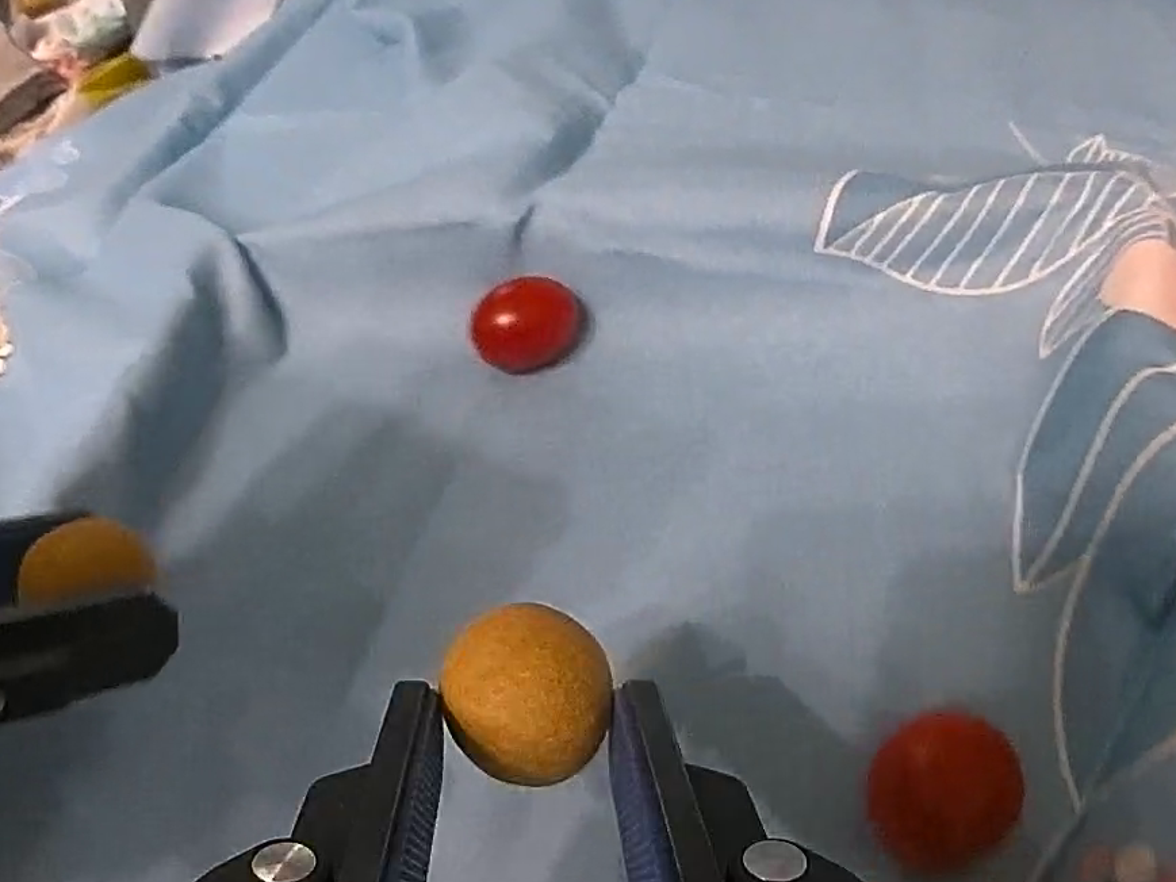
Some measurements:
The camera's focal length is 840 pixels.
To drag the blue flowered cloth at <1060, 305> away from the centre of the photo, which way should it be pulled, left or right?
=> right
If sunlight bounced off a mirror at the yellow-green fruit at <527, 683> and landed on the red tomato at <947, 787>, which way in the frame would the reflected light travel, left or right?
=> right
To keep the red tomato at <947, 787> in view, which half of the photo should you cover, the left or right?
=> left
